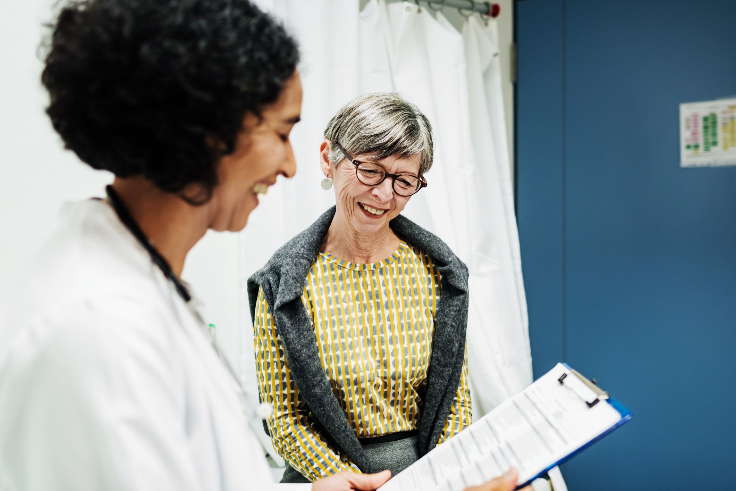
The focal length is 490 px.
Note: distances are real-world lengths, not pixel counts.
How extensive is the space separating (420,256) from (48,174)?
84 centimetres

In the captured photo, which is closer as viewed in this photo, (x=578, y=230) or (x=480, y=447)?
(x=480, y=447)

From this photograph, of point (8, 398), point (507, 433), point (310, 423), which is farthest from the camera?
point (310, 423)

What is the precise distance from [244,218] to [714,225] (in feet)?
5.98

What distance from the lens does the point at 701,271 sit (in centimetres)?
179

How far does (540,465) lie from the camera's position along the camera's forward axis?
27.3 inches

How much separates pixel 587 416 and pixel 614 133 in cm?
146

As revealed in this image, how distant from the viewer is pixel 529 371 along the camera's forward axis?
1.93m

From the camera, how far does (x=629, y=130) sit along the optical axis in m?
1.85

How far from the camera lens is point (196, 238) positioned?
23.1 inches

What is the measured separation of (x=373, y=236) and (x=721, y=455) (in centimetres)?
164

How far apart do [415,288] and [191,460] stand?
0.79 meters

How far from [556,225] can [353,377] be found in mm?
1286

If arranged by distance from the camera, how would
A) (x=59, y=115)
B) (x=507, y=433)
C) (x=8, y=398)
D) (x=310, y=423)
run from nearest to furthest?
(x=8, y=398), (x=59, y=115), (x=507, y=433), (x=310, y=423)

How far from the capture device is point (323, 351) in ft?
3.54

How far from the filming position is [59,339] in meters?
0.40

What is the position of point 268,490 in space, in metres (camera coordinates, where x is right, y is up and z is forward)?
(-0.11, -0.27, 0.53)

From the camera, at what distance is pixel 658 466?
6.14ft

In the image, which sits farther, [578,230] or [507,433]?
[578,230]

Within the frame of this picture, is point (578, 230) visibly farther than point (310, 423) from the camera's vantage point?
Yes

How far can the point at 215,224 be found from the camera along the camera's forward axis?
1.93 feet

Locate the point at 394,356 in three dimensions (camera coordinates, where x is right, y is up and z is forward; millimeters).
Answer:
(60, -252, 1113)

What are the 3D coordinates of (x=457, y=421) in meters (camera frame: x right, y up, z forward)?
(0.22, -0.42, 1.18)
